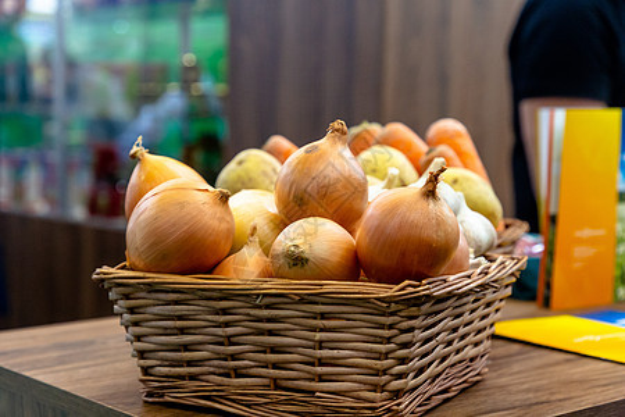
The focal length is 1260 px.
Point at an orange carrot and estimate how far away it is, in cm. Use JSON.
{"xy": [457, 143], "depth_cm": 142.3}
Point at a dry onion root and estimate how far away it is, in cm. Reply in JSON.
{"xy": [407, 234], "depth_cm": 95.5}
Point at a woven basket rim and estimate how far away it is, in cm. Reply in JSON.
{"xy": [317, 288], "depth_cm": 94.0}
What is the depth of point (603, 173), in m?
1.425
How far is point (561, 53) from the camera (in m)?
1.873
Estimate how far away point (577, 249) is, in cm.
141.3
